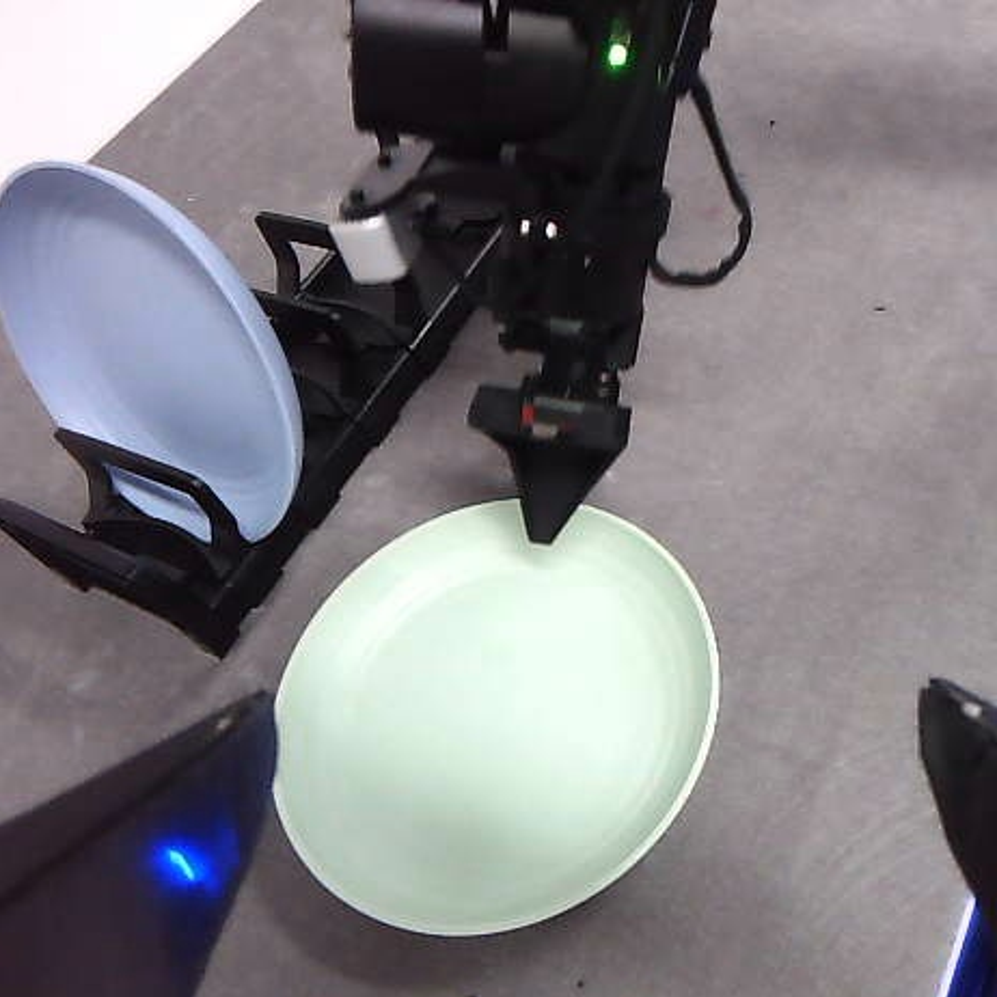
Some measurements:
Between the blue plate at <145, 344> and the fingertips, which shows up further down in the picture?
the fingertips

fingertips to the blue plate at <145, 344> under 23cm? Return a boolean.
false

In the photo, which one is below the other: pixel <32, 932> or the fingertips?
pixel <32, 932>

